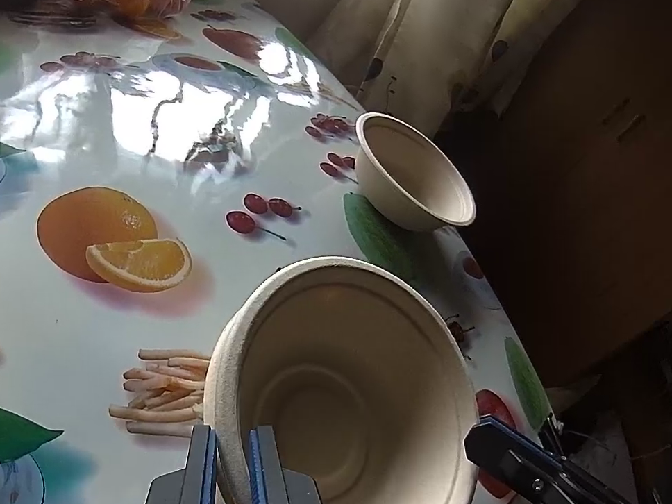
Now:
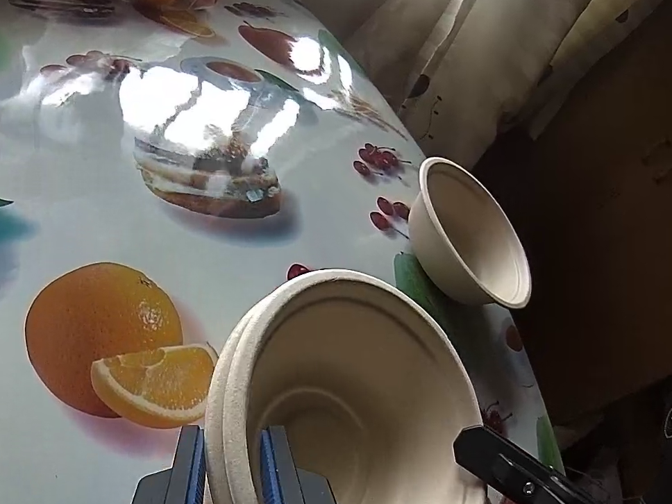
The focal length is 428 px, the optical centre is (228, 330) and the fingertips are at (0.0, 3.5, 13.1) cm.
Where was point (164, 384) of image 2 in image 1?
[143, 263]
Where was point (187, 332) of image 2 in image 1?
[160, 231]
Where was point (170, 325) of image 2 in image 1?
[147, 226]
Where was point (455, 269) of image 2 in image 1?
[400, 199]
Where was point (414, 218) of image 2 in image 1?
[359, 164]
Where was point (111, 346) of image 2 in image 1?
[101, 238]
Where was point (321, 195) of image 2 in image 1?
[277, 152]
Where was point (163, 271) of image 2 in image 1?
[141, 196]
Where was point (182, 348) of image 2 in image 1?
[157, 240]
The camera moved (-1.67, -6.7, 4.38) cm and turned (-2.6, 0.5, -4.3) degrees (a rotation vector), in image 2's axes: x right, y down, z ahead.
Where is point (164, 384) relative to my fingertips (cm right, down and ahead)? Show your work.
Match in image 1: (143, 263)
Lens distortion: small
Without the rotation = (143, 263) rotated by (2.6, -0.5, 4.3) degrees = (144, 236)
Parallax in y = 236 - 384 = -148 px
Pixels from centre = 236 - 330 = -94 px
Depth = (focal length * move down - pixels from centre * move ahead) / parallax = (428 * (-6.7) - (-94) * 4.38) / (-148) = (-2867.6 - (-411.72)) / (-148) = -2455.88 / (-148) = 16.6 cm
Right of the camera = (x - centre x) * depth / focal length = (164 - 228) * 16.6 / 428 = -2.5 cm
Down from the camera = (y - centre y) * depth / focal length = (384 - 330) * 16.6 / 428 = 2.1 cm
From the fingertips = (right, down, depth) - fingertips = (-2.5, 2.1, 16.6) - (0.0, 3.5, 13.1) = (-2.5, -1.4, 3.5) cm
Would closing now pinch that exact spot? no
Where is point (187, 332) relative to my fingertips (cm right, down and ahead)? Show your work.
Match in image 1: (160, 231)
Lens distortion: small
Without the rotation = (160, 231) rotated by (2.6, -0.5, 4.3) degrees = (164, 205)
Parallax in y = 205 - 332 = -127 px
Pixels from centre = 205 - 330 = -125 px
Depth = (focal length * move down - pixels from centre * move ahead) / parallax = (428 * (-6.7) - (-125) * 4.38) / (-127) = (-2867.6 - (-547.5)) / (-127) = -2320.1 / (-127) = 18.3 cm
Right of the camera = (x - centre x) * depth / focal length = (187 - 228) * 18.3 / 428 = -1.8 cm
Down from the camera = (y - centre y) * depth / focal length = (332 - 330) * 18.3 / 428 = 0.1 cm
From the fingertips = (right, down, depth) - fingertips = (-1.8, 0.1, 18.3) - (0.0, 3.5, 13.1) = (-1.8, -3.4, 5.2) cm
Would closing now pinch that exact spot? no
